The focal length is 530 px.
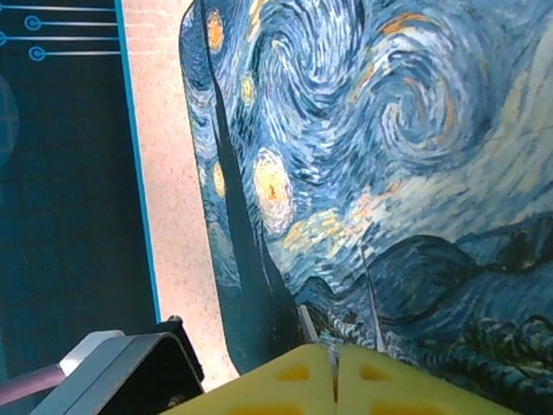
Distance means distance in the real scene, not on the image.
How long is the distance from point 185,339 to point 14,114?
57.6 cm

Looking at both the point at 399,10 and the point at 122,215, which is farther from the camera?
the point at 122,215

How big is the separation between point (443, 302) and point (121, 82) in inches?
26.62

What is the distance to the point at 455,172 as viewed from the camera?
7.8 cm

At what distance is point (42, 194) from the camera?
0.665 metres

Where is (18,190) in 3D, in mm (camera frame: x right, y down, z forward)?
(-305, -22, 654)

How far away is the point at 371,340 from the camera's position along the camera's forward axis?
0.352 ft

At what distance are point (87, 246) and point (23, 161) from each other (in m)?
0.127

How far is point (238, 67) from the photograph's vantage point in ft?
0.481

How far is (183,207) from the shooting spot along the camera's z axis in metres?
0.494

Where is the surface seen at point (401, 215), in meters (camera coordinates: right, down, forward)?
(0.022, 0.001, 0.092)

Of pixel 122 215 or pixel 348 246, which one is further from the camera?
pixel 122 215

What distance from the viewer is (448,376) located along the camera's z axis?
8.7 cm

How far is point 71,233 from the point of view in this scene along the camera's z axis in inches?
26.82

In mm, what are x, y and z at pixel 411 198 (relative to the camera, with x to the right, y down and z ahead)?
(23, -2, 89)

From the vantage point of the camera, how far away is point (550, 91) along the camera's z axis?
62 mm

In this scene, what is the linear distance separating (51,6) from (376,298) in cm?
68.0

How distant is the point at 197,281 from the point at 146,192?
0.182 metres

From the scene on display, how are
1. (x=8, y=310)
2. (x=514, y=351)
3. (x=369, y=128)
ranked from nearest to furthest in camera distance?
(x=514, y=351)
(x=369, y=128)
(x=8, y=310)

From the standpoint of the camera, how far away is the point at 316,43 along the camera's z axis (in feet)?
0.358

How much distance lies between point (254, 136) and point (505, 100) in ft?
0.276

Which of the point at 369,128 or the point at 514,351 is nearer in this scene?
the point at 514,351

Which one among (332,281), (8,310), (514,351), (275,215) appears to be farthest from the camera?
(8,310)
